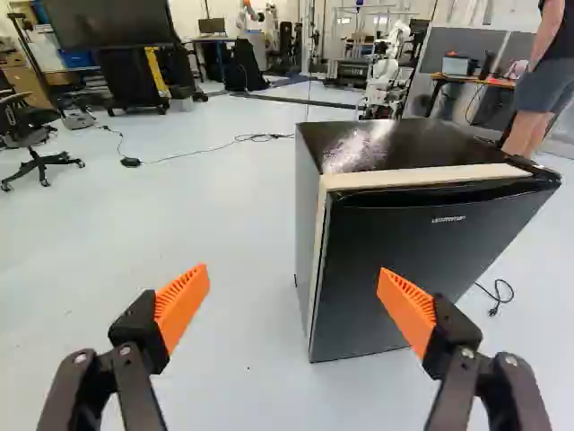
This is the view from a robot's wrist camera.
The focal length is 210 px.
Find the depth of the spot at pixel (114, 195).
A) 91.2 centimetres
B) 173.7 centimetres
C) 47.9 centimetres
B
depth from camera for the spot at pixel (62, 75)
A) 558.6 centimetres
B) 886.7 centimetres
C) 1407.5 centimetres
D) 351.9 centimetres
D
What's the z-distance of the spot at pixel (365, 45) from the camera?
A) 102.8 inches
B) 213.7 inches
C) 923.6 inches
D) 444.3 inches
B
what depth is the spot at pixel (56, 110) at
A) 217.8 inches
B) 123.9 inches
B
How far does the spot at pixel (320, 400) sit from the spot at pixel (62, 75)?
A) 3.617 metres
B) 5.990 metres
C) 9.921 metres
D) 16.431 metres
B
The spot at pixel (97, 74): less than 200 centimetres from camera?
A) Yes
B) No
B
